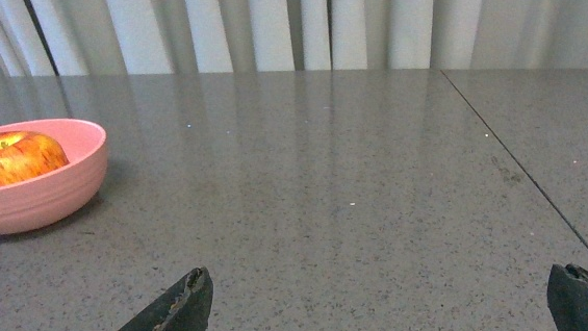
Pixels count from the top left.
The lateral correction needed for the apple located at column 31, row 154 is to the left.
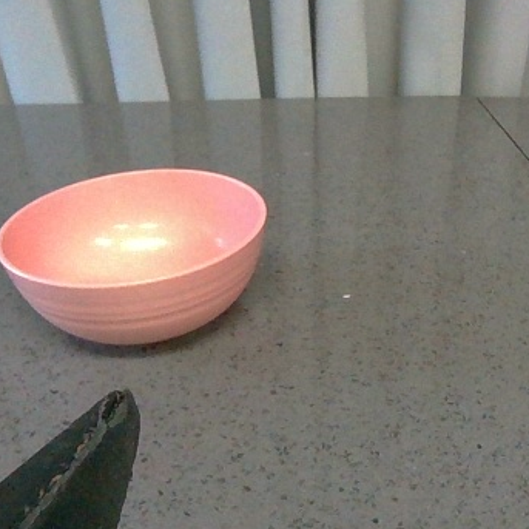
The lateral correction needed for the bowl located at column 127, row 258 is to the left.
